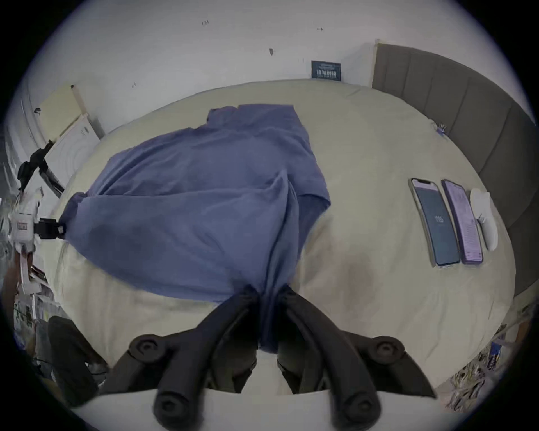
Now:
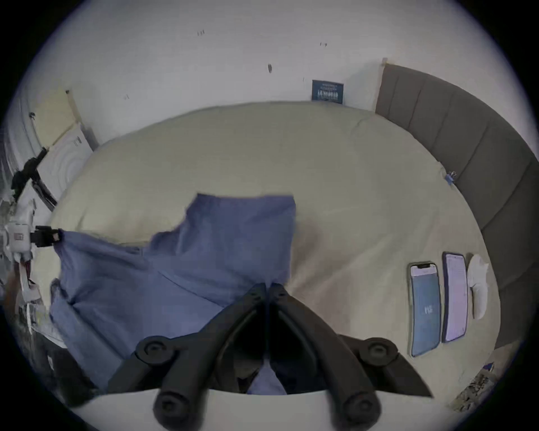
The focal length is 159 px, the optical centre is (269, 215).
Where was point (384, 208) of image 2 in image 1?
[381, 139]
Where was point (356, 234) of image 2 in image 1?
[358, 152]
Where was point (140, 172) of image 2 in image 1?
[151, 138]
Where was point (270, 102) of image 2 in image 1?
[272, 81]
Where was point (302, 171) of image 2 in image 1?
[304, 116]
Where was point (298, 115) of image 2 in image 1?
[299, 88]
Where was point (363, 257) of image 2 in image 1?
[367, 167]
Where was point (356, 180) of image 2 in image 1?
[353, 122]
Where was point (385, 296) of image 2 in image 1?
[397, 200]
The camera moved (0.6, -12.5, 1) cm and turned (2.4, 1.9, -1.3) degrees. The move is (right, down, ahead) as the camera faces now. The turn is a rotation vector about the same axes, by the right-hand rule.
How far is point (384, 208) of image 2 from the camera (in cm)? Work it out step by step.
In image 1: (381, 139)
Lens distortion: too large to triangulate
Depth ≈ 25.4 cm
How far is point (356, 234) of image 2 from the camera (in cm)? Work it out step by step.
In image 1: (358, 152)
Lens distortion: too large to triangulate
Depth ≈ 23.4 cm
